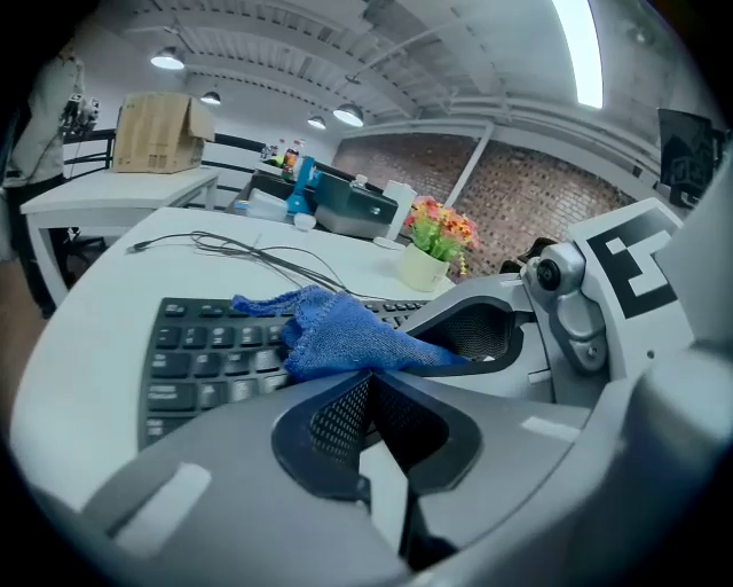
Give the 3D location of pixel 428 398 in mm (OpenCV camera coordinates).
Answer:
(27, 48, 67)

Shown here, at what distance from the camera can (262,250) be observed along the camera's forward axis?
0.239 metres

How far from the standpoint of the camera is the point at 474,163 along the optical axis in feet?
5.694

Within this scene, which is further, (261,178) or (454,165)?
(454,165)

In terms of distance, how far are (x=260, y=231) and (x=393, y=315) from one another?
0.932 feet

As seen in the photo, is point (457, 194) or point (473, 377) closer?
point (473, 377)

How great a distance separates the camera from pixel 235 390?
76 mm

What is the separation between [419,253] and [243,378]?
345 millimetres

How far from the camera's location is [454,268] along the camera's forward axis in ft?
6.903

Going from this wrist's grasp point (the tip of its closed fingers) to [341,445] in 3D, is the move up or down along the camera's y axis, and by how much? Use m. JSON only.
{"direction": "down", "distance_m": 0.024}

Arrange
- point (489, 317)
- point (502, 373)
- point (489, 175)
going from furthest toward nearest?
point (489, 175)
point (489, 317)
point (502, 373)

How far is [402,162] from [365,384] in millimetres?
3754

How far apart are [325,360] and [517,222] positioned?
2.323 meters

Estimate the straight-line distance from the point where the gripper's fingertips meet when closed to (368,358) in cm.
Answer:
2.6

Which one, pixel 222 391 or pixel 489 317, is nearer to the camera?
pixel 222 391

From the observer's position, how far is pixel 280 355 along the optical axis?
10.5 centimetres

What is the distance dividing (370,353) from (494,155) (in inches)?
109.98

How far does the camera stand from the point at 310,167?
420 millimetres

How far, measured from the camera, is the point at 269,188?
0.414 m

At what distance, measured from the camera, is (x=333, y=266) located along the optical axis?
0.294m

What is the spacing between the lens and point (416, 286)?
359 millimetres

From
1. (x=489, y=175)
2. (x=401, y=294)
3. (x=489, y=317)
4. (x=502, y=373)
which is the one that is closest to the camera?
(x=502, y=373)

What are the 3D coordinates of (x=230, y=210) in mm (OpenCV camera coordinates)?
(-328, -189, 328)

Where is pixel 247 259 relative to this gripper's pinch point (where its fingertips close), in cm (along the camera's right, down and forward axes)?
(-17.1, -9.4, 9.6)

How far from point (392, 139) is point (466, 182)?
2.292 meters

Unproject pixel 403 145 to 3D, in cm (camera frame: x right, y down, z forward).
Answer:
(69.8, -285.5, 279.8)

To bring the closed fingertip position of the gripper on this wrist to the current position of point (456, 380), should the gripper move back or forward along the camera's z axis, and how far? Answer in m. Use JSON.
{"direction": "back", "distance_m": 0.027}
